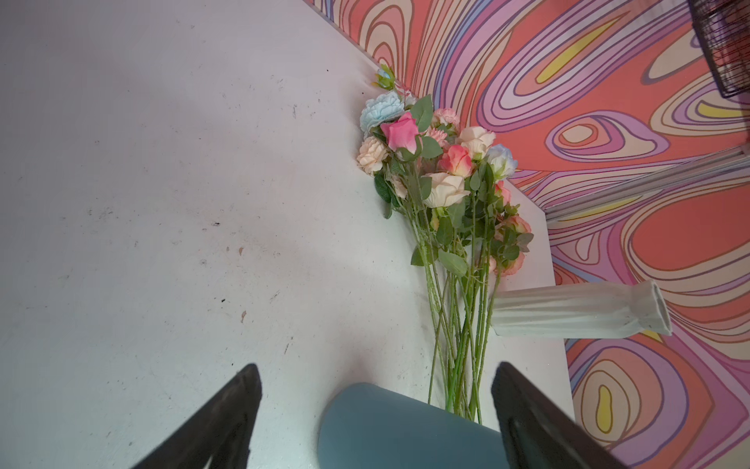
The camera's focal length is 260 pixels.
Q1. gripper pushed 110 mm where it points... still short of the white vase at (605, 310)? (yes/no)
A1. Yes

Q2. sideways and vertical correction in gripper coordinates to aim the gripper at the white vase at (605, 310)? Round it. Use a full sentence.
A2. To center the white vase at (605, 310) on the tool axis, the gripper moves 33 cm to the right and 18 cm down.

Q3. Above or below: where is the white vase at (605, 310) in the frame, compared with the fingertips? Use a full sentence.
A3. The white vase at (605, 310) appears above the fingertips in the frame.

